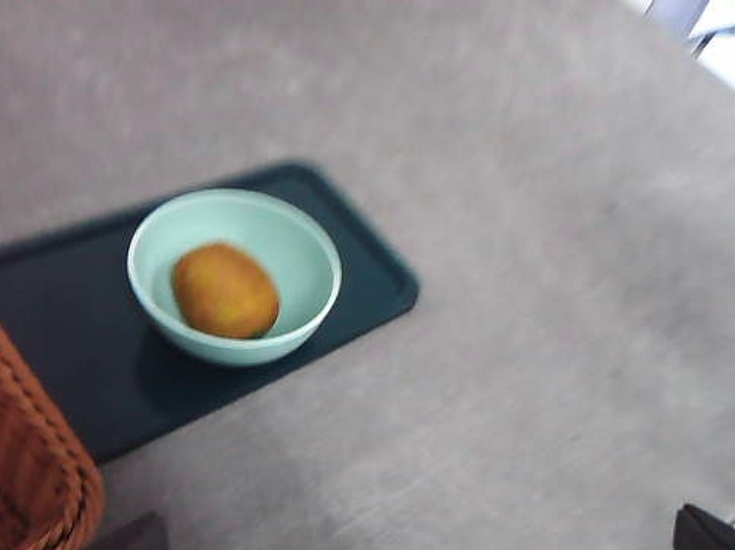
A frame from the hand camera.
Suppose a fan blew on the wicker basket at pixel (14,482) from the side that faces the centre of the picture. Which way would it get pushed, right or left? Left.
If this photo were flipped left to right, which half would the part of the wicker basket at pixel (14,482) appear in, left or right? Right.
